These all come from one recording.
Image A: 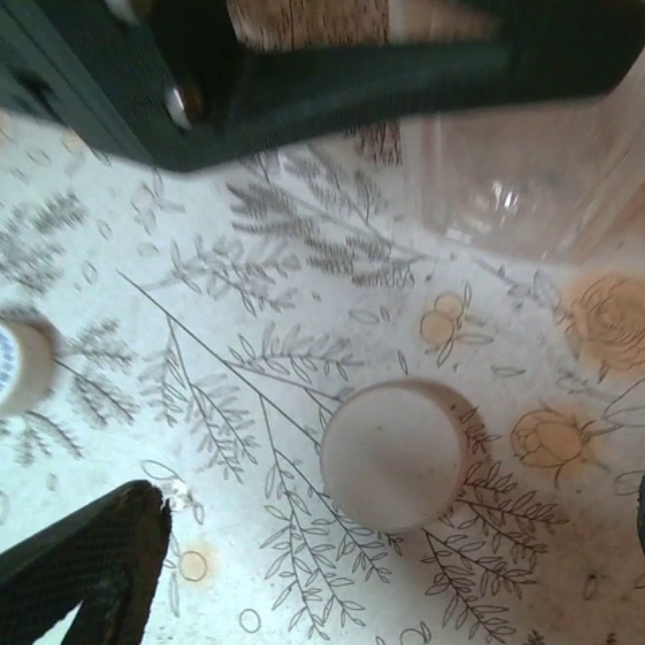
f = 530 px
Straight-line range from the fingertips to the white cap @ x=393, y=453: 4.4 cm.
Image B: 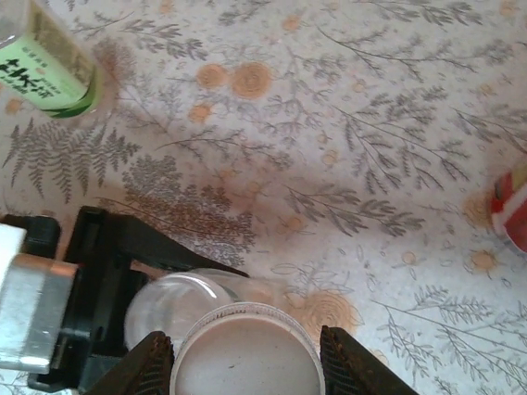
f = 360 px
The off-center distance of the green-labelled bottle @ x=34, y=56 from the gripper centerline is 15.2 cm left.
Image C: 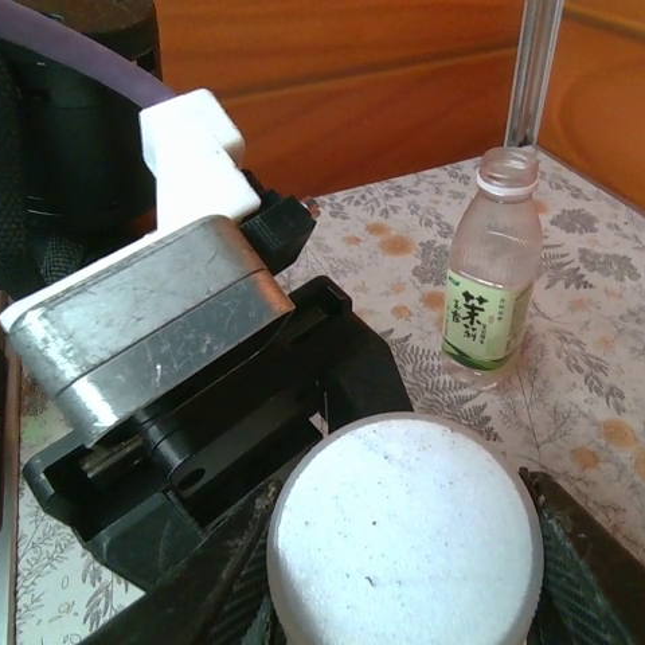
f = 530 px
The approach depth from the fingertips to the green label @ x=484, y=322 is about 28.1 cm.
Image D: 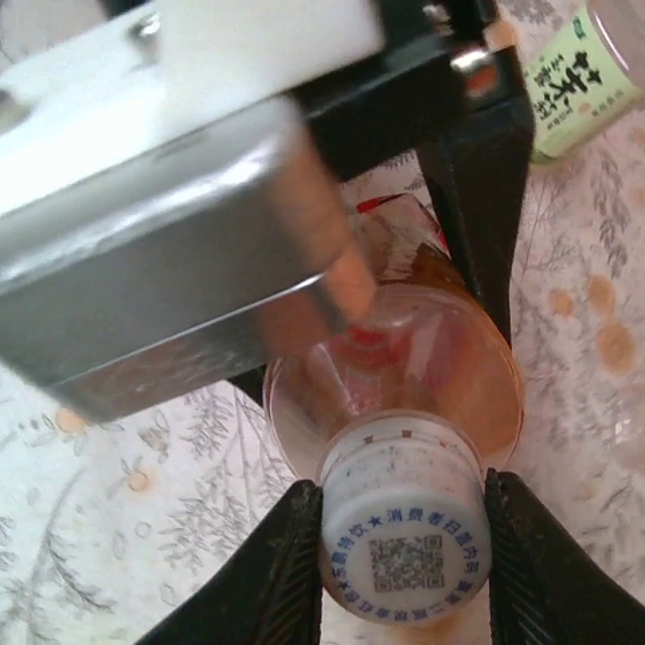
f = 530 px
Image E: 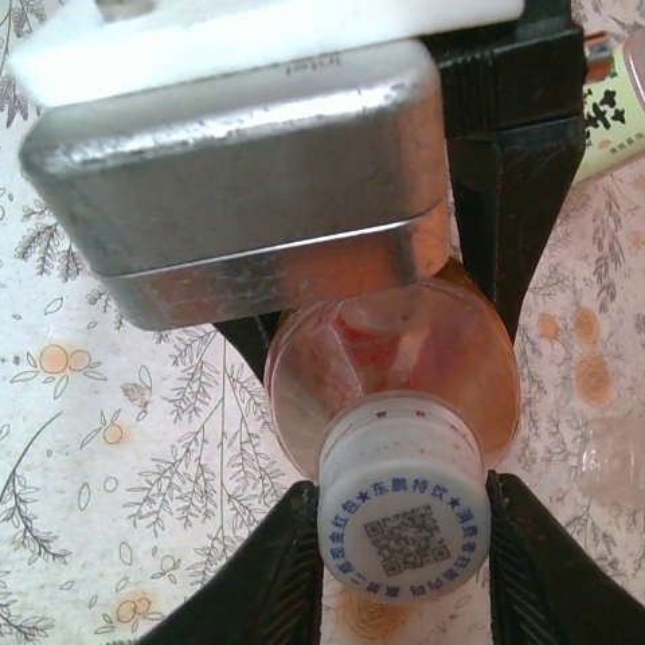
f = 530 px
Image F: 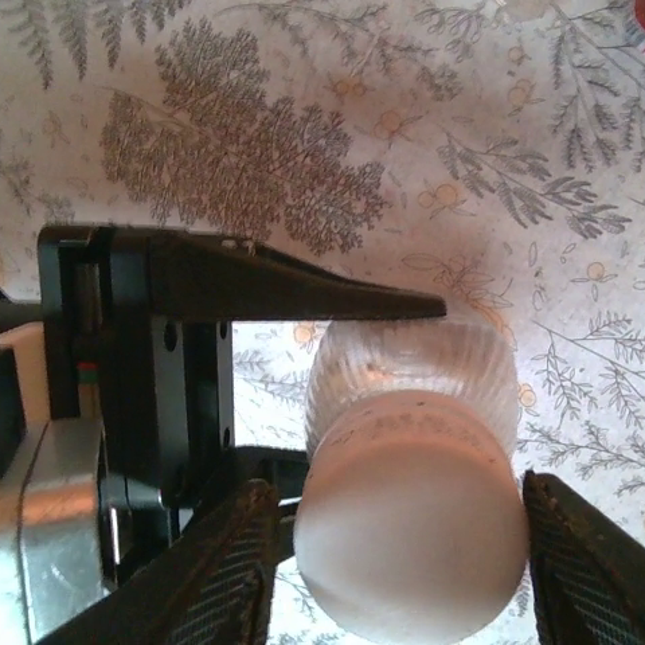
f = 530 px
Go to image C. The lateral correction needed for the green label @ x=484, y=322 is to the right.
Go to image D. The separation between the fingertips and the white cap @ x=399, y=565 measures 1.6 cm.
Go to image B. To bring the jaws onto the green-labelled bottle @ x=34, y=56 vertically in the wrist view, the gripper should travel 6.5 cm up.
